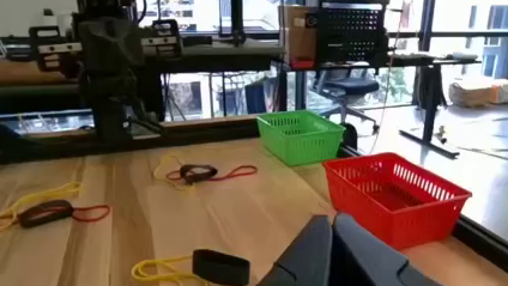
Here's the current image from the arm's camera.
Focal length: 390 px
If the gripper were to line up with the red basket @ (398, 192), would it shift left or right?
Right.

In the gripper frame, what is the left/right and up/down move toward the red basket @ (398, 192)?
12.4 cm right; 16.1 cm down.

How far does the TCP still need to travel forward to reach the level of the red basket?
37.8 cm.

